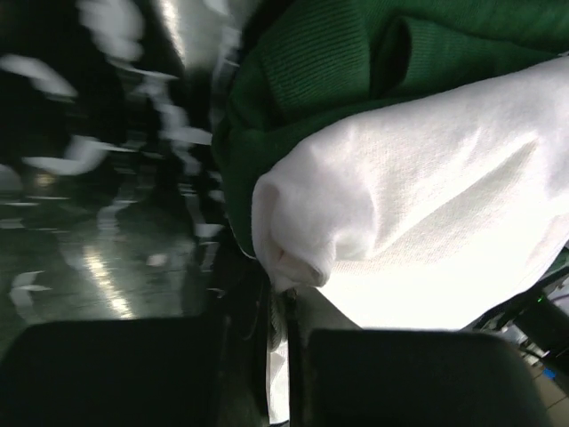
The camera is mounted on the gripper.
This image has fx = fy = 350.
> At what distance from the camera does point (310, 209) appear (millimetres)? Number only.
103
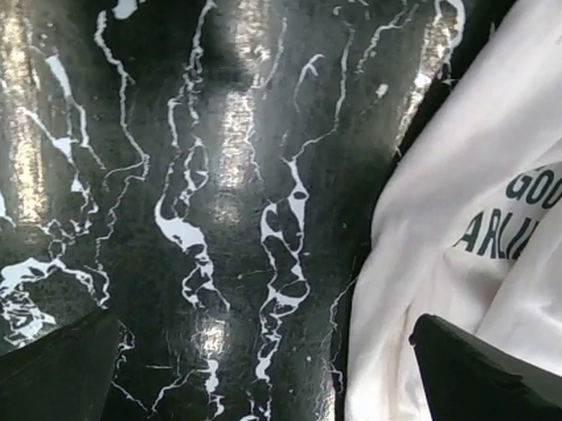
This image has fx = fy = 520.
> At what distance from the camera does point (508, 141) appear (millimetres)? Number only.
263
